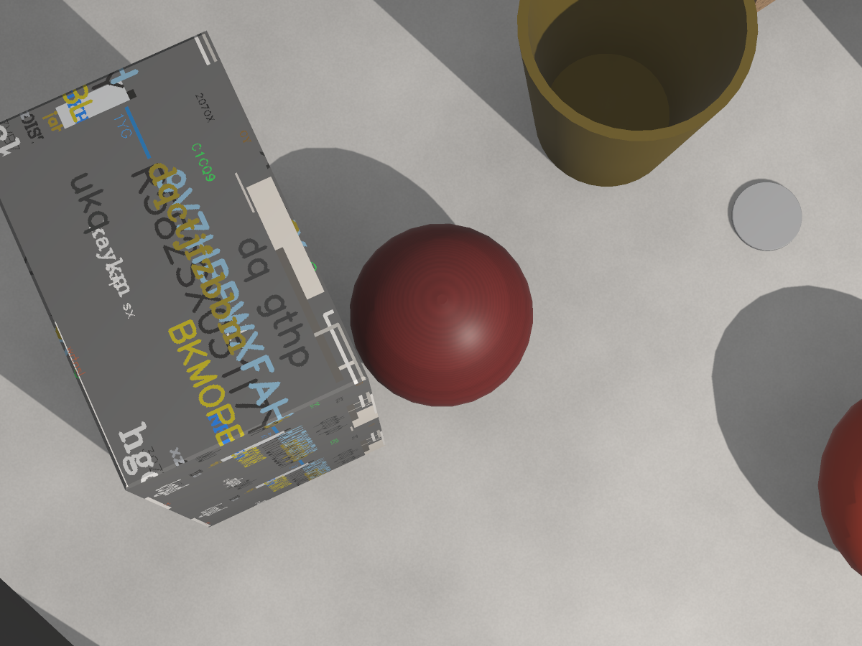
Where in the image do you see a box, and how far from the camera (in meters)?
(183, 288), 0.445 meters

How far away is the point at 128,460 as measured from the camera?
43.9 centimetres

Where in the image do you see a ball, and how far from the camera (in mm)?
[441,314], 557 mm

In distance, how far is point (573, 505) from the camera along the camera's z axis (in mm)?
604

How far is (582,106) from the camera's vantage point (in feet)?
2.037

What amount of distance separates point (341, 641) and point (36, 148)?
21.5cm

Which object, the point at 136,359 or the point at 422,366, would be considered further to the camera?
the point at 422,366

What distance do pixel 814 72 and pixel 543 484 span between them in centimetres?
16.4

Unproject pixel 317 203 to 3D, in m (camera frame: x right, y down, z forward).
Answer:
(-0.037, -0.039, 0.620)

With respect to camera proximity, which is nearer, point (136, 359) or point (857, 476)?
point (136, 359)

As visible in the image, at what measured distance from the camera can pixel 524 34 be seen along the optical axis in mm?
528

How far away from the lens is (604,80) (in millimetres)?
622

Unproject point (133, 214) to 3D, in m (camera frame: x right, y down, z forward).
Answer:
(-0.070, -0.026, 0.448)

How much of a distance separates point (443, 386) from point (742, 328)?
109 millimetres

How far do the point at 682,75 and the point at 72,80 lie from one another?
0.200 m

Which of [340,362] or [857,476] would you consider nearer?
[340,362]

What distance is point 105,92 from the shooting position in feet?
1.485

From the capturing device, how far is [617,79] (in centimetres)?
62.2

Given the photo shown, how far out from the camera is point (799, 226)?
61.6cm
